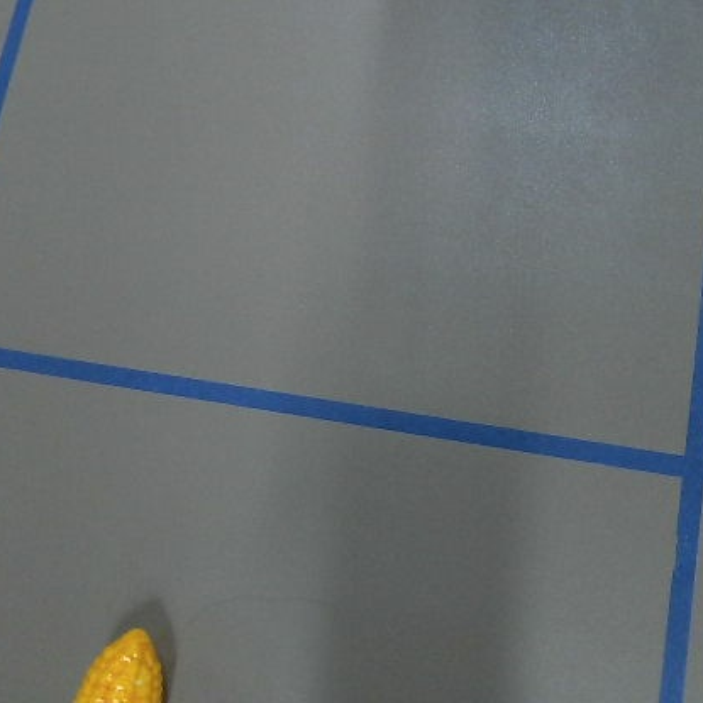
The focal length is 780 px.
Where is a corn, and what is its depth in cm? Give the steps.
Pixel: (127, 673)
Edges: (90, 665), (160, 665)
Apparent span = 160 - 90 = 70 px
Real span ≈ 3.1 cm
Depth = focal length × real span / apparent span = 780 × 3.1 / 70 = 34.5 cm
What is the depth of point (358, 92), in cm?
42.0
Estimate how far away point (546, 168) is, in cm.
40.1
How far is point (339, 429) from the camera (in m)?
0.388
